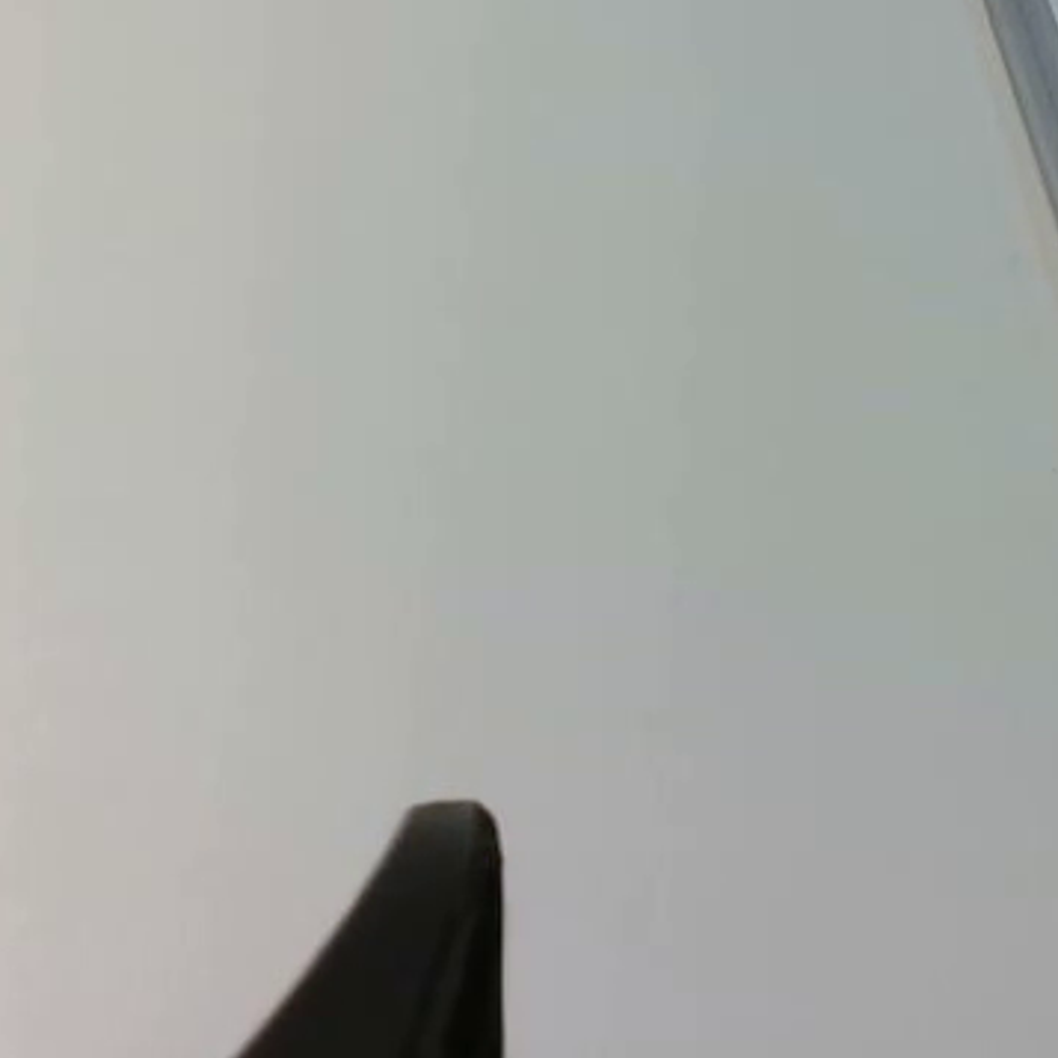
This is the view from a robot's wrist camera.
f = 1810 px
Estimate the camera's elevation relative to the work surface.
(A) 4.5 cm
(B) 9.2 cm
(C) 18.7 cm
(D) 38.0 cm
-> (D) 38.0 cm
